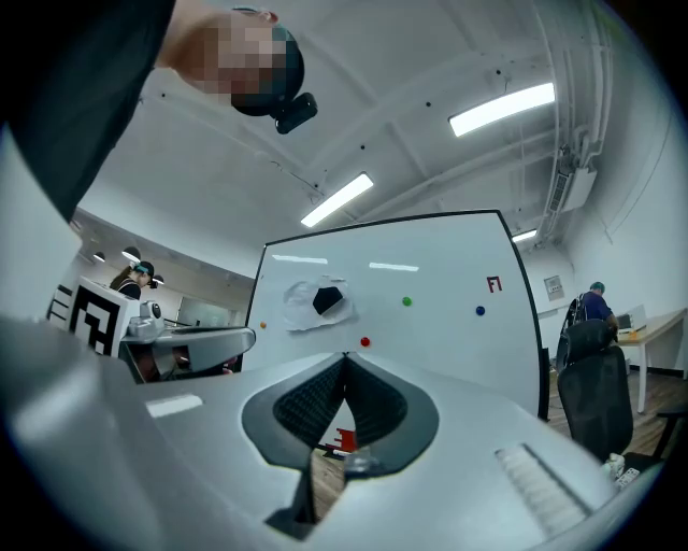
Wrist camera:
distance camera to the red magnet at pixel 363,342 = 20.1 inches
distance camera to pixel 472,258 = 19.7 inches
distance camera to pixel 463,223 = 22.0 inches
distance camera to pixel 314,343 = 22.3 inches
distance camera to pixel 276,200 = 114.7 inches
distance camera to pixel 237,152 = 77.5 inches
